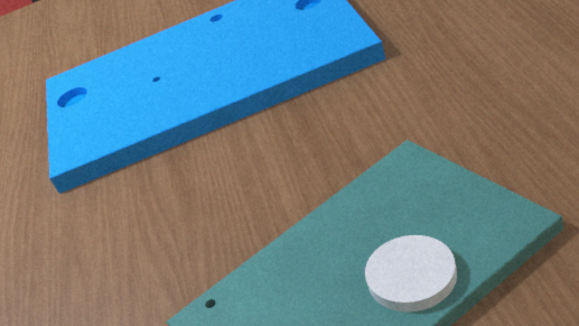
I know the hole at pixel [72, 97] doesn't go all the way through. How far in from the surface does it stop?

roughly 0.006 m

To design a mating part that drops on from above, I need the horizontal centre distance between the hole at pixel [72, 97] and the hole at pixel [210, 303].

roughly 0.233 m

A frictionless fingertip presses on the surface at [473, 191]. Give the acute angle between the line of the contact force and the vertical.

roughly 0 deg

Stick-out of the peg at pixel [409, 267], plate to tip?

roughly 0.006 m

